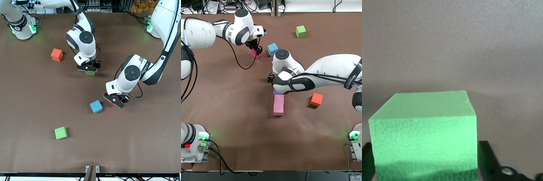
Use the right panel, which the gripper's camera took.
distance from fingertips to the green foam cube located at (424, 147): 5.9 centimetres
